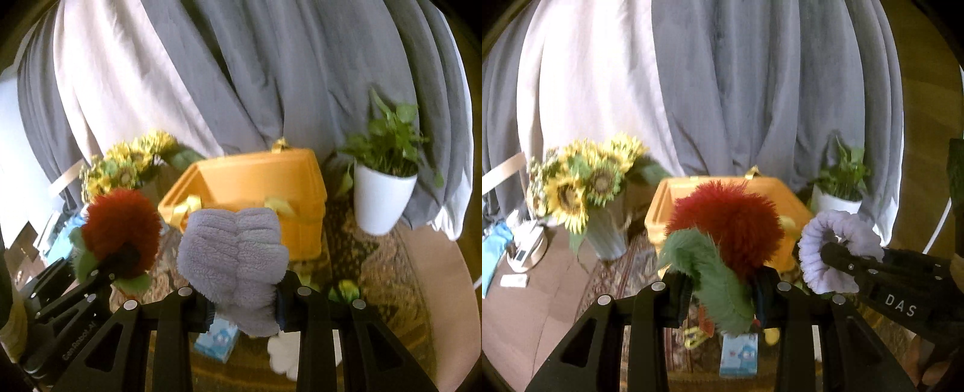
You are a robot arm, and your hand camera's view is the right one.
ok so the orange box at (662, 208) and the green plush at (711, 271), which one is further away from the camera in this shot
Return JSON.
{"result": "orange box"}
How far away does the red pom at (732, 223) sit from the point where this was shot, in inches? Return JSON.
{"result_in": 3.6}
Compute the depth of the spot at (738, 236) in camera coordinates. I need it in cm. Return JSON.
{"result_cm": 9.0}
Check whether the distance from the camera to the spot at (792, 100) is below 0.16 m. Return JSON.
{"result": false}
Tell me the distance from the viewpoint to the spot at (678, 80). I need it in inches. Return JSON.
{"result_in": 13.4}
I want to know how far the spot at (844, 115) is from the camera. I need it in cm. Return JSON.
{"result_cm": 34.7}
